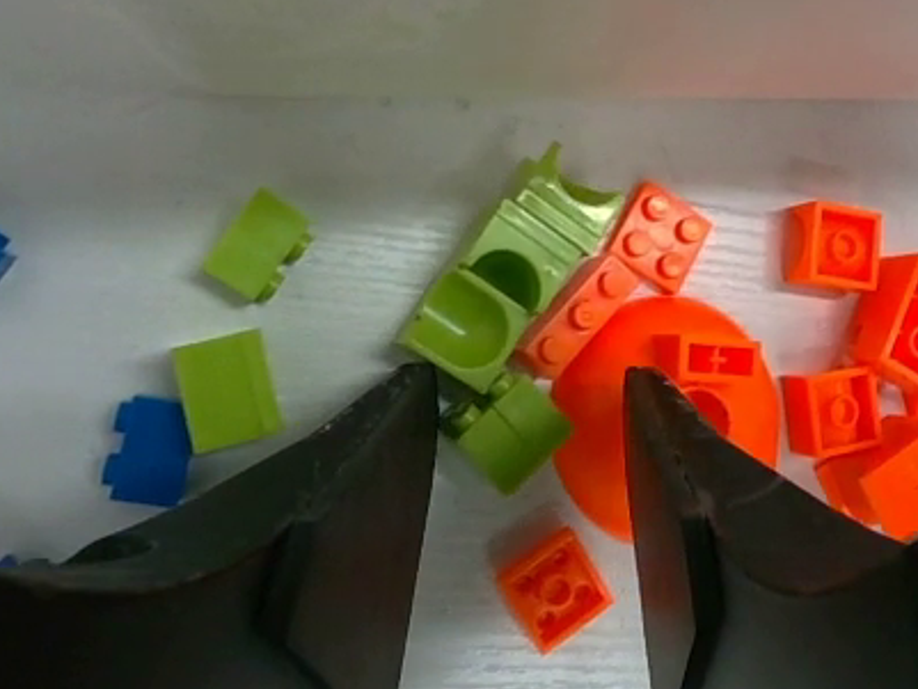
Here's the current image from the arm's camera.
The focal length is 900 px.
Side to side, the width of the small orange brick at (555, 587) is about 1.7 centimeters.
